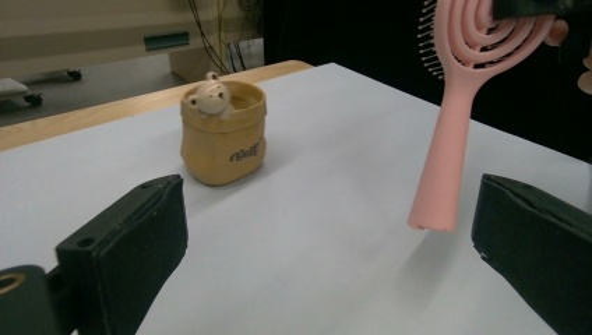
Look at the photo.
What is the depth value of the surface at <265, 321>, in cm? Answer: 19.8 cm from the camera.
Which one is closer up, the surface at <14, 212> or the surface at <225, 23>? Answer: The surface at <14, 212> is nearer the lens.
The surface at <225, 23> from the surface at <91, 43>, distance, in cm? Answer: Estimated: 60.9 cm.
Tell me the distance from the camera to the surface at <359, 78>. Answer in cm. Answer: Estimated at 56.4 cm.
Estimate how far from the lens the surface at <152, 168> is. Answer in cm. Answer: 30.8 cm or so.
